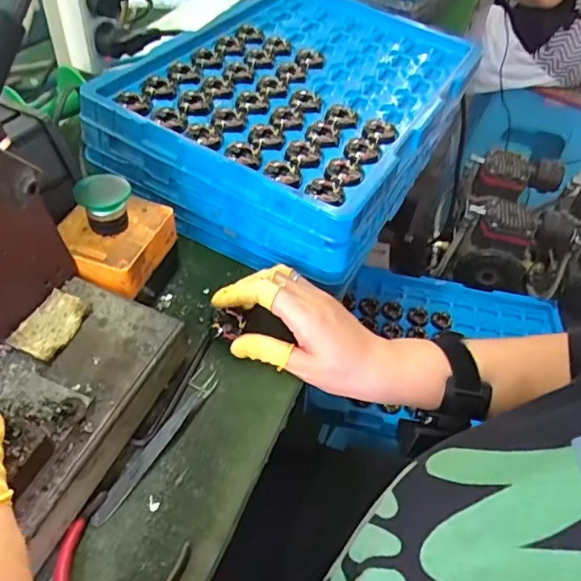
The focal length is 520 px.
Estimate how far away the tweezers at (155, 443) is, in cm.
35.2
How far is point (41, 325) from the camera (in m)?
0.340
